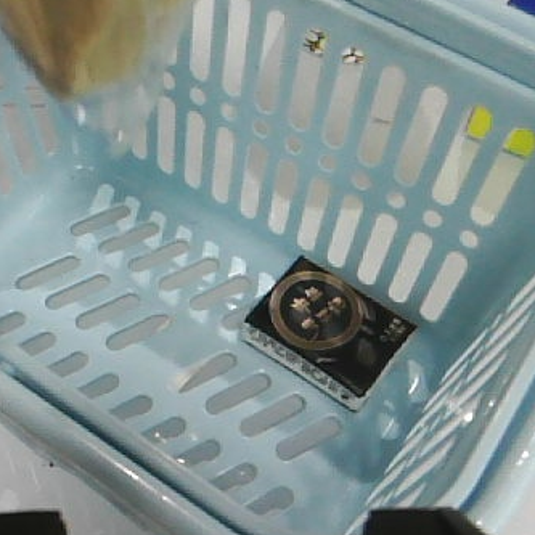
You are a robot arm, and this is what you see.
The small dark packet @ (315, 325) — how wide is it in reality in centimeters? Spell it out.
seven centimetres
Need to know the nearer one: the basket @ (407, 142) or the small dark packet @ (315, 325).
the basket
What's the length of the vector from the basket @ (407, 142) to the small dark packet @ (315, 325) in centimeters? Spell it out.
ten centimetres
